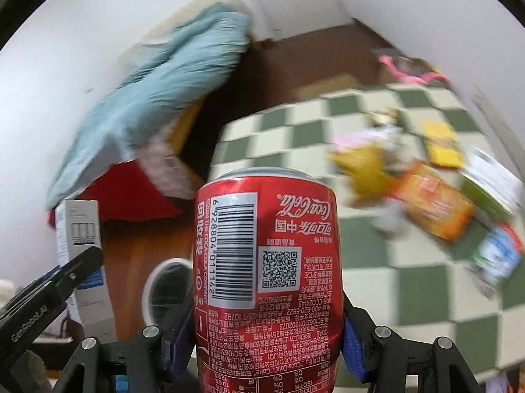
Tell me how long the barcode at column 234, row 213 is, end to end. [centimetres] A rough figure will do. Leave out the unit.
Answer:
4
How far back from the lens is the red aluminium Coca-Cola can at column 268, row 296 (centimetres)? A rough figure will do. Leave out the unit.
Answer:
7
